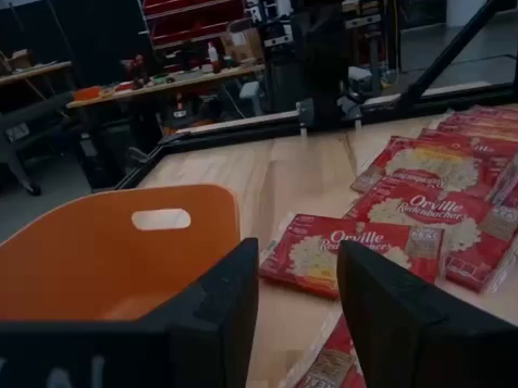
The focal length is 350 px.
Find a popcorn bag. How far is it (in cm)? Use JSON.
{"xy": [490, 229], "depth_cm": 33.5}
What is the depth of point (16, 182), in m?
3.47
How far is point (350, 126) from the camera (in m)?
0.70
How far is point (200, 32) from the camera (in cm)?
337.5
